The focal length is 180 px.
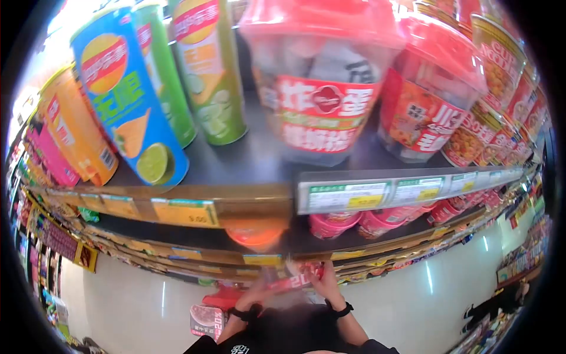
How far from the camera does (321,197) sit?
0.546ft

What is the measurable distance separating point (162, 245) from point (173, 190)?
320 mm

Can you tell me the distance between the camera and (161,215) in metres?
0.191

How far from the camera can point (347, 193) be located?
0.164 m

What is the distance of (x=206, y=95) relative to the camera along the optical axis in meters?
0.174

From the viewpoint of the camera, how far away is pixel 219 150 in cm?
23.8

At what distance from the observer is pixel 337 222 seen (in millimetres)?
313

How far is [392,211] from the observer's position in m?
0.273

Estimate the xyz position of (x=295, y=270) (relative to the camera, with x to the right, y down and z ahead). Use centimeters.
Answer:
(4.1, 27.7, 46.2)

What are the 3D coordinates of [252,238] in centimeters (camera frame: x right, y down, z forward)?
(-4.8, 11.0, 28.7)

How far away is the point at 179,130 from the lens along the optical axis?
0.211 metres

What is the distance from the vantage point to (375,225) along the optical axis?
1.082ft

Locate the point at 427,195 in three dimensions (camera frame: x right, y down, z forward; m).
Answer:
(0.188, 0.029, 0.174)
